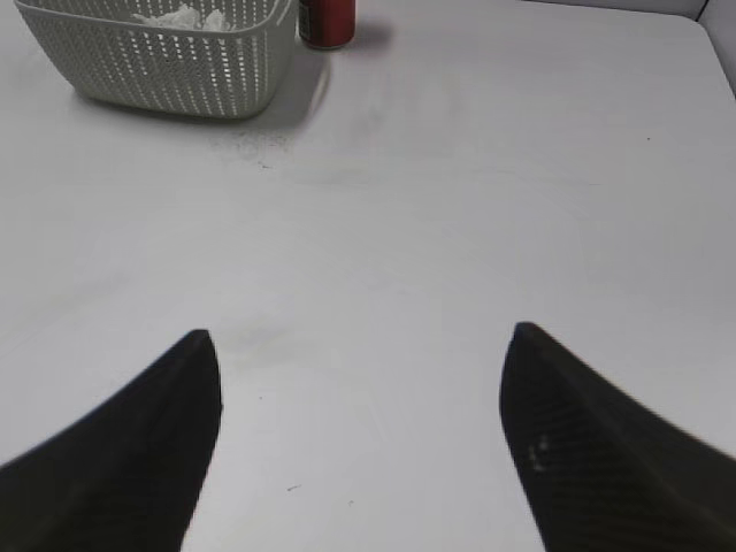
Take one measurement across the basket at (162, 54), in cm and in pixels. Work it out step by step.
Physical size: about 18.2 cm
Edges: (51, 59), (289, 59)
Size in pixels = 289 - 51 = 238 px
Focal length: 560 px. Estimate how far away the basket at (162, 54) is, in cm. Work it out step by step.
Distance from the camera = focal length * physical size / size in pixels = 560 * 18.2 / 238 = 42.8 cm
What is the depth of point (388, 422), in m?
0.316
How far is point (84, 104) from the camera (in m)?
0.480
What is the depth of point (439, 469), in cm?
30.1
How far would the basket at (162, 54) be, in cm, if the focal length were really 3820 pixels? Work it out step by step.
Distance from the camera = focal length * physical size / size in pixels = 3820 * 18.2 / 238 = 292.1 cm
